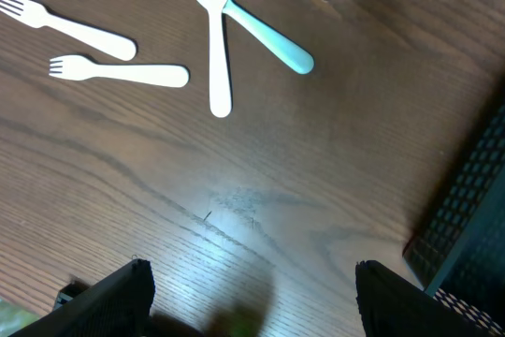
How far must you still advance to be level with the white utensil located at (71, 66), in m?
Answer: 0.278 metres
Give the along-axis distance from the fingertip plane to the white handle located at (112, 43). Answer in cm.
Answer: 28.2 centimetres
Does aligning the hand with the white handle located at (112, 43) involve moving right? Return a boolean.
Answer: false
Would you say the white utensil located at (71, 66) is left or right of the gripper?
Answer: left
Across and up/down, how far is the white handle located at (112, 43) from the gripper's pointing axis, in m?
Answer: left: 0.150 metres; up: 0.050 metres
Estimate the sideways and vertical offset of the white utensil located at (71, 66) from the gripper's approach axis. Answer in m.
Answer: left: 0.199 metres; up: 0.027 metres
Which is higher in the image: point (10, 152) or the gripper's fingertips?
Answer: point (10, 152)
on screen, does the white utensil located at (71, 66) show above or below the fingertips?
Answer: above
